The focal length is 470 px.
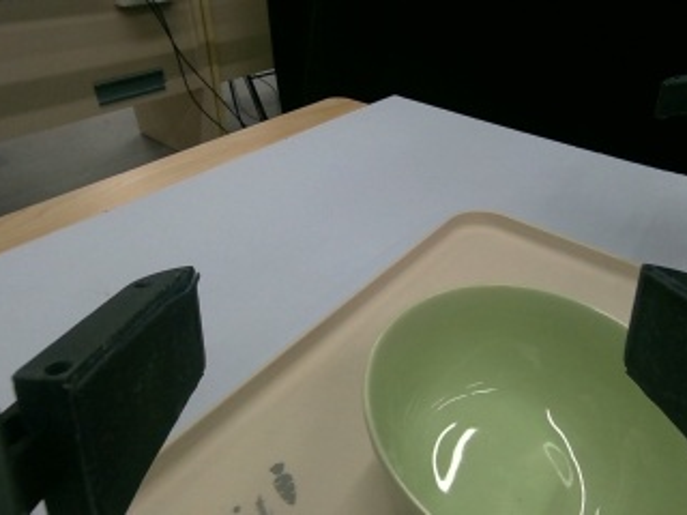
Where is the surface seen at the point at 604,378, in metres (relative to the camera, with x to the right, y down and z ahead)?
(0.112, 0.052, 0.194)

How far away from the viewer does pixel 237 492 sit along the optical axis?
0.200m

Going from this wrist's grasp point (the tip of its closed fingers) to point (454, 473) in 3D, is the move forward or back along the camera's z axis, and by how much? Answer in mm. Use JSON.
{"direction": "forward", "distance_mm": 93}

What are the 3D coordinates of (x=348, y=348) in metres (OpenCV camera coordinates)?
(0.003, 0.052, 0.264)

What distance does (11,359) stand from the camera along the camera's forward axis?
26.2 centimetres

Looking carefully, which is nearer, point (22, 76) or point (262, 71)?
point (22, 76)

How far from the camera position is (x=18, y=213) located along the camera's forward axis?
41.3 cm

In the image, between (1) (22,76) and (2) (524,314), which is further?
(1) (22,76)

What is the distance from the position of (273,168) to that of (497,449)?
0.319 m

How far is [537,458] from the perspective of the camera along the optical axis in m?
0.210

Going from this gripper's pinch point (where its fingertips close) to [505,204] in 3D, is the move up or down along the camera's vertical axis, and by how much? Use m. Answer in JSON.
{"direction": "up", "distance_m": 0.053}

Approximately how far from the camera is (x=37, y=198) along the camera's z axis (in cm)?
153.9

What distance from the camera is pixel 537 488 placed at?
200 millimetres

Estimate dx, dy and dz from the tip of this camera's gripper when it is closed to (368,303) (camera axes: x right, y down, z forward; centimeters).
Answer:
(0.1, 2.1, 17.8)

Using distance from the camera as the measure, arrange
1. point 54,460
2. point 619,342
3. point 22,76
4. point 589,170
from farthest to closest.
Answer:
1. point 22,76
2. point 589,170
3. point 619,342
4. point 54,460

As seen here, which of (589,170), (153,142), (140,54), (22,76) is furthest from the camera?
(153,142)

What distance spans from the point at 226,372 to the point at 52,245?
0.187 m

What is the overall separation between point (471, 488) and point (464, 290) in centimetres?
8.6

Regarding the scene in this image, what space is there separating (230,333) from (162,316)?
204 mm

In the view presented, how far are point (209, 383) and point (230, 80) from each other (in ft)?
4.954

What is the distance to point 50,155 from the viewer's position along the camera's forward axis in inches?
70.90

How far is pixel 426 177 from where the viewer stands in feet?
1.422

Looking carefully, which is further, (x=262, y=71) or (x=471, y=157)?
(x=262, y=71)

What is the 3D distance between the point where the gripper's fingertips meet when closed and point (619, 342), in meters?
0.129

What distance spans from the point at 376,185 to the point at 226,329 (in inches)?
7.99

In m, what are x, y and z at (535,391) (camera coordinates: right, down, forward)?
(0.093, 0.065, 0.220)

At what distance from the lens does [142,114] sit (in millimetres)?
1900
